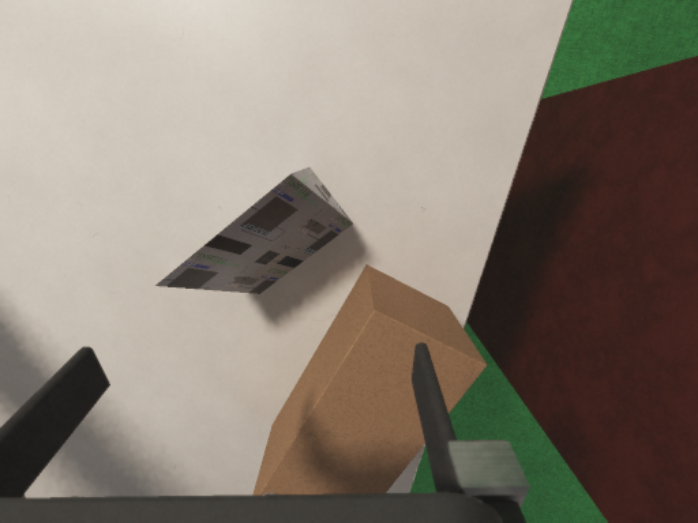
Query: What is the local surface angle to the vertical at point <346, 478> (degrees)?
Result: 90
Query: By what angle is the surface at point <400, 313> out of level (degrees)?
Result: 90
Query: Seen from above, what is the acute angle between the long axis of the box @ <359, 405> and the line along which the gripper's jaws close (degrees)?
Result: 61
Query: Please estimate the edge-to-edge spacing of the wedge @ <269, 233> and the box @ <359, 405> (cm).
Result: 3.3
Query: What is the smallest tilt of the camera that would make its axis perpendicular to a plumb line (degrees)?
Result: 72
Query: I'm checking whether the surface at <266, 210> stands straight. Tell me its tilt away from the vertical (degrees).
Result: 32
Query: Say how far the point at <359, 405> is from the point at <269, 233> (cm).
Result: 12.5
